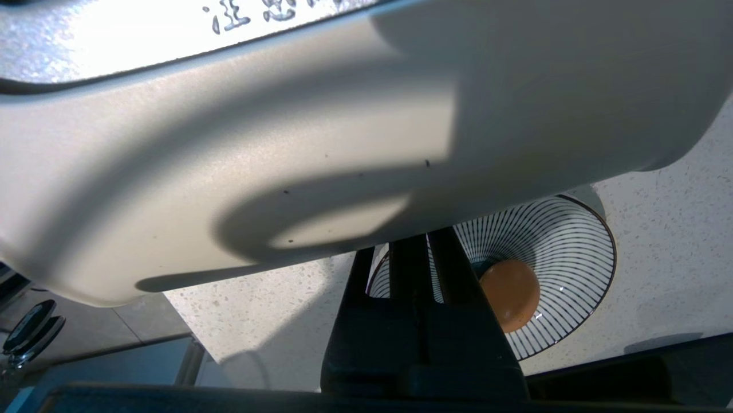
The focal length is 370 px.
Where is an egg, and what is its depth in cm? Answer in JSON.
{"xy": [509, 294], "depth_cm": 25.5}
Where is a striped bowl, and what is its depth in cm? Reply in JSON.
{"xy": [578, 246], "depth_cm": 26.6}
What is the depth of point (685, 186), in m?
0.269
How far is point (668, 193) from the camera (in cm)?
27.1
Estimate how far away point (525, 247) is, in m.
0.272
